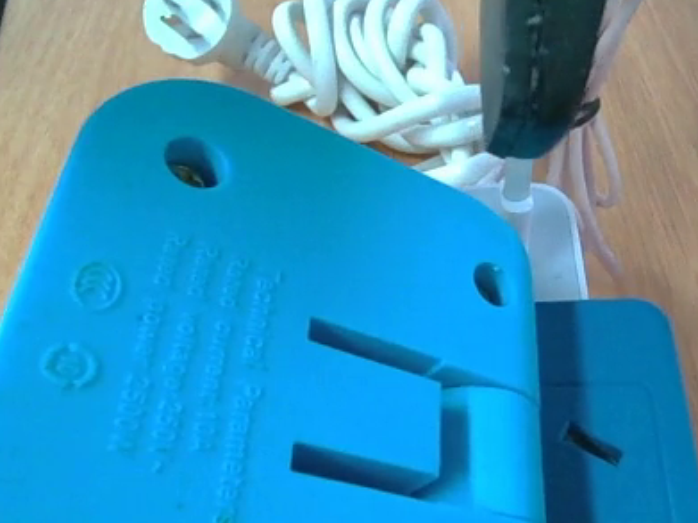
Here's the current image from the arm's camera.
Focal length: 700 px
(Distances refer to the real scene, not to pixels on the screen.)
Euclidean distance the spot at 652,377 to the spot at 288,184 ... 5.3 cm
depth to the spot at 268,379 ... 6.1 cm
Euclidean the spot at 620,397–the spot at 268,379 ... 4.9 cm
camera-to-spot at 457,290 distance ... 7.6 cm
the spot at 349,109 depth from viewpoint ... 26.0 cm
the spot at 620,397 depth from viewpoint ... 8.7 cm
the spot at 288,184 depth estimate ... 7.3 cm
